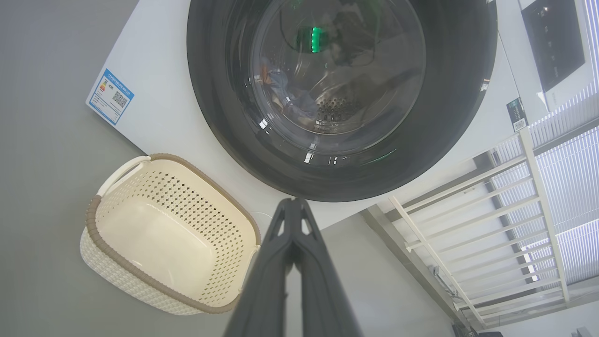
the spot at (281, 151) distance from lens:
454 millimetres
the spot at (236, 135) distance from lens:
431 millimetres
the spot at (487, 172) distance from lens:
1474 millimetres
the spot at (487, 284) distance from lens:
2017 millimetres
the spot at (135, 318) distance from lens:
382 millimetres
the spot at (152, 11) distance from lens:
358 millimetres
